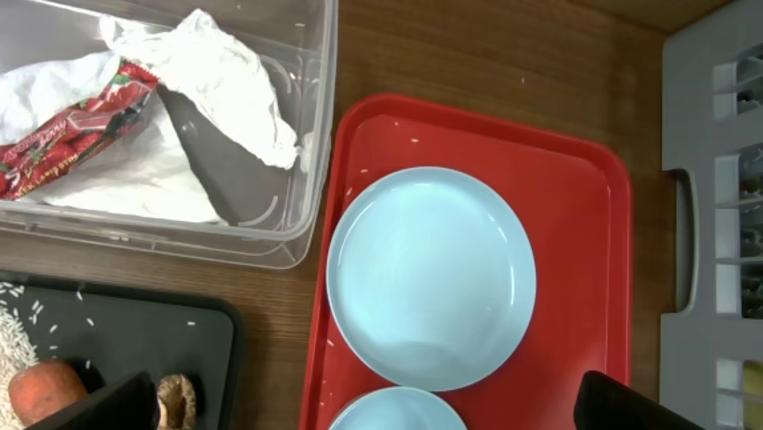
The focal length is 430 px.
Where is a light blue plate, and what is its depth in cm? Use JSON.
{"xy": [430, 273], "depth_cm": 37.4}
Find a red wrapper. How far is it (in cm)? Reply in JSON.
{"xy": [16, 167], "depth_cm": 27.7}
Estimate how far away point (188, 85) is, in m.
0.322
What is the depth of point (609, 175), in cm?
43.2
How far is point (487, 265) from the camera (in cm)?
38.7
